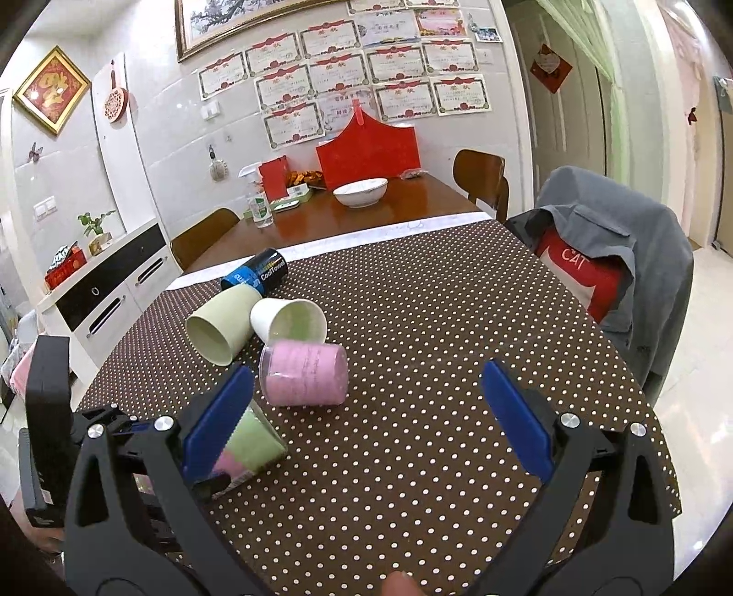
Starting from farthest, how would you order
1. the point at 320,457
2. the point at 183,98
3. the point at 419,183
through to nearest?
the point at 183,98 → the point at 419,183 → the point at 320,457

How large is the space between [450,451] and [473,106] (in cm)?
145.0

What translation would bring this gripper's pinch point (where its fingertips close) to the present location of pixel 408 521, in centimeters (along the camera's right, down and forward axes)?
(2.7, 13.0, 1.4)

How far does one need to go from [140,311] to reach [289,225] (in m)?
1.06

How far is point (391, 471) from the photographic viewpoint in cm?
18.3

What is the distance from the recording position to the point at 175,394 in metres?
0.29

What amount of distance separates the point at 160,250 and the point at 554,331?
6.022 feet

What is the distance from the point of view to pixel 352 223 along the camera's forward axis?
0.71 m

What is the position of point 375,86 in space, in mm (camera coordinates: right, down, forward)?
(35, -920, 1091)

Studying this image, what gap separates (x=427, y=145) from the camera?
1238 mm

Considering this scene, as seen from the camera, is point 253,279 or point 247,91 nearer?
point 253,279

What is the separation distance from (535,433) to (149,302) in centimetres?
169.3

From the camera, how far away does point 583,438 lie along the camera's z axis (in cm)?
5.2

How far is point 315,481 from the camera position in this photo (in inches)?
7.28

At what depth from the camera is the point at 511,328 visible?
0.28m

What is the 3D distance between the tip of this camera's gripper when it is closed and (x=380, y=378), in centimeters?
15.4

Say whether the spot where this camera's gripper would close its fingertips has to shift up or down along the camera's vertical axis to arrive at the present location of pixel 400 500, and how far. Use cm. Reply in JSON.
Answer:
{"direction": "down", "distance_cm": 12.1}

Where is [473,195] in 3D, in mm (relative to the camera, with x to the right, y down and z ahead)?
(409, -342, 1008)

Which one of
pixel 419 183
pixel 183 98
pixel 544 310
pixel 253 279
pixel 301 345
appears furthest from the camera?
pixel 183 98

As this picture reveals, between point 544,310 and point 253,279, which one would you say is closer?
point 544,310

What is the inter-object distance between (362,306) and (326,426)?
18.3cm

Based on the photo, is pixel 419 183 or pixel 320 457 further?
pixel 419 183

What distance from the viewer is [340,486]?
0.584 ft

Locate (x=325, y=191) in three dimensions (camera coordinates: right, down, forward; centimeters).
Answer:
(-18.3, -39.7, 117.1)

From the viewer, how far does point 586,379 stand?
195 millimetres

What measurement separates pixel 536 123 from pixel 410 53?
146.6 cm

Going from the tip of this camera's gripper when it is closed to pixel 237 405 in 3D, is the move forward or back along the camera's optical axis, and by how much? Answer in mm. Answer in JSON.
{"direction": "back", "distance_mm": 36}
